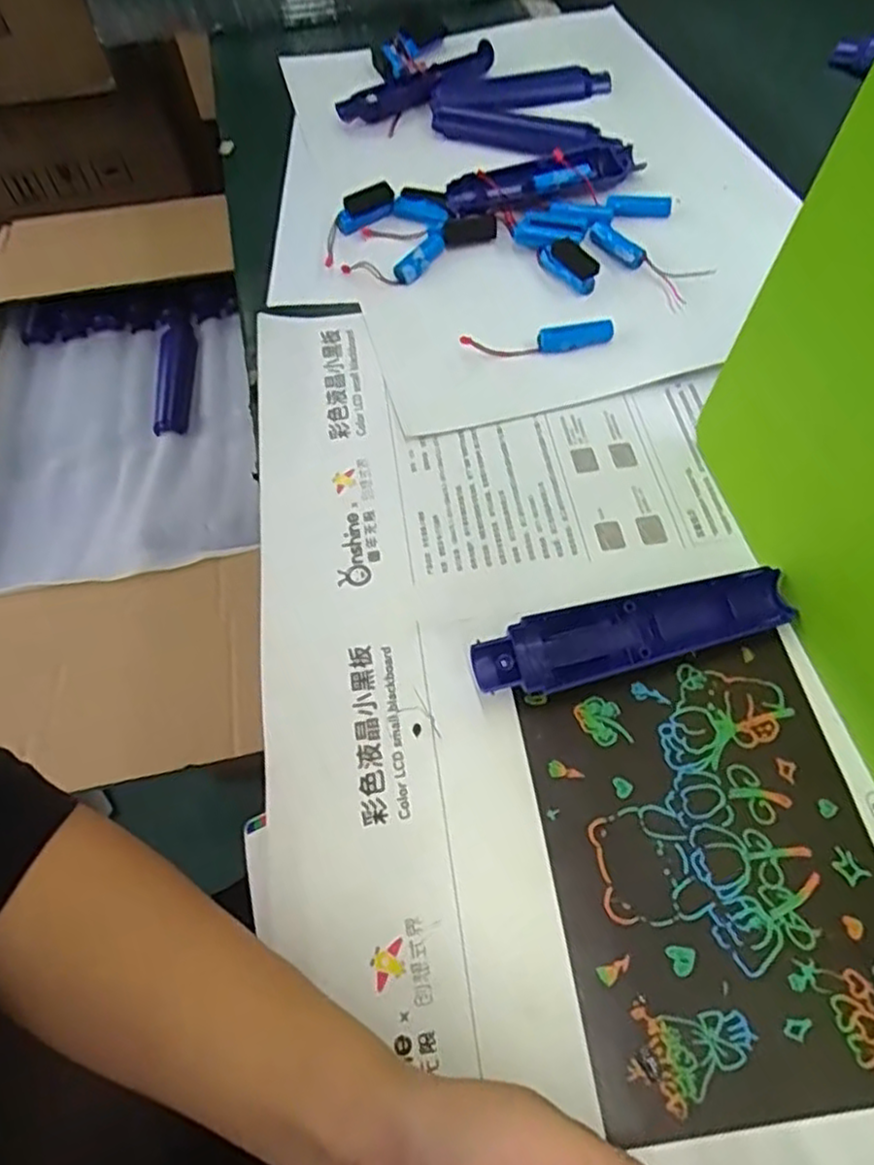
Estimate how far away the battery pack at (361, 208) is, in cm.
58.0
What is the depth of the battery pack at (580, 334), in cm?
49.8
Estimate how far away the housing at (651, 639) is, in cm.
36.8
